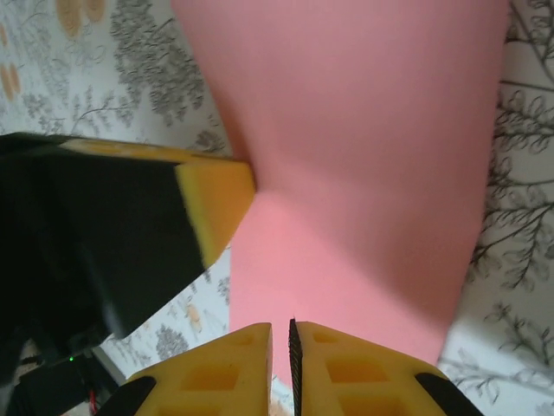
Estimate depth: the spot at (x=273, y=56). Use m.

around 0.113 m

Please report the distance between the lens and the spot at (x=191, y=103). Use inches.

around 6.0 in

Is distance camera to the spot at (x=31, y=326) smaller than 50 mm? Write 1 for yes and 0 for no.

0

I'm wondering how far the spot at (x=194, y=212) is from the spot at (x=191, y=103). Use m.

around 0.069 m

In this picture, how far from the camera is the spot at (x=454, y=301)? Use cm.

around 9.4 cm

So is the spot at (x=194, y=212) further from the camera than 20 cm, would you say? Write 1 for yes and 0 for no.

0

